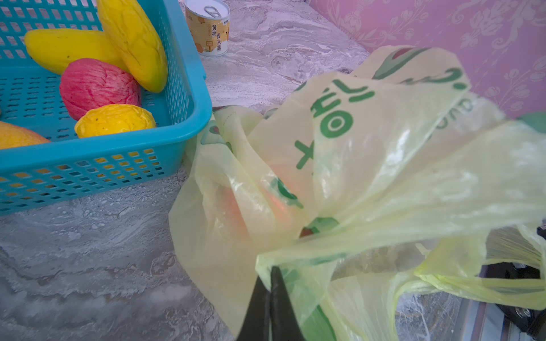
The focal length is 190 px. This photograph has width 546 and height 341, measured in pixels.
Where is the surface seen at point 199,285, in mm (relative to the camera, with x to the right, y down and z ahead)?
(-67, 103, 178)

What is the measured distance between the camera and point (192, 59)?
7.12 inches

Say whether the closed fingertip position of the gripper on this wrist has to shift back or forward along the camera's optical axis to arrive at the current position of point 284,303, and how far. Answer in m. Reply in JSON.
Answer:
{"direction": "back", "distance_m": 0.025}

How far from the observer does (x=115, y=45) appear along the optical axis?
0.720 feet

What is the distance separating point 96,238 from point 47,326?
0.06 meters

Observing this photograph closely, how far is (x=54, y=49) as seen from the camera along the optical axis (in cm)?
21.6

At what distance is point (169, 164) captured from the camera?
197 millimetres

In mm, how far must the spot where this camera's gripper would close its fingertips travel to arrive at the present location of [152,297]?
141

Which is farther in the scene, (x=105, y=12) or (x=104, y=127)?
(x=105, y=12)

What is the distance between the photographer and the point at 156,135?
133 mm

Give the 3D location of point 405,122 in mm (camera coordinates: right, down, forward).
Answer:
(46, -14, 66)

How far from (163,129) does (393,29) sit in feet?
2.20

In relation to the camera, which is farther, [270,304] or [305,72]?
[305,72]

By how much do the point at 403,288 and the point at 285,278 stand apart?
204mm

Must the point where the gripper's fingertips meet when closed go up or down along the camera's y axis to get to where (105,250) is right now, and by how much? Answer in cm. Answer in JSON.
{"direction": "down", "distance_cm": 2.2}

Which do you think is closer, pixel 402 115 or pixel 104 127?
pixel 402 115

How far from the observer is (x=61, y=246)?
17.2cm

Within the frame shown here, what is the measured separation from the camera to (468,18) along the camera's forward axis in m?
0.43

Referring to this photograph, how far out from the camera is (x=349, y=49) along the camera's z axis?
526mm

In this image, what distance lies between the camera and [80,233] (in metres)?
0.18

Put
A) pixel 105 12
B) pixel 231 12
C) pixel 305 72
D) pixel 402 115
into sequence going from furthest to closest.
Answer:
pixel 231 12 > pixel 305 72 > pixel 105 12 > pixel 402 115

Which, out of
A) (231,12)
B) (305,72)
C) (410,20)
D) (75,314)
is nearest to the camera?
(75,314)

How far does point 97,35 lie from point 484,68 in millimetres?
742

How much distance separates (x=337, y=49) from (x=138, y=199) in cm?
54.4

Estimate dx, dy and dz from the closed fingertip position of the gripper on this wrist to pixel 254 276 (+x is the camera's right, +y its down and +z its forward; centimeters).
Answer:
(-1.3, 2.9, 5.6)

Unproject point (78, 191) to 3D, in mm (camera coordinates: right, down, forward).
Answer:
(-179, 21, 178)

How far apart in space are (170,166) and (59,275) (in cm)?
12.1
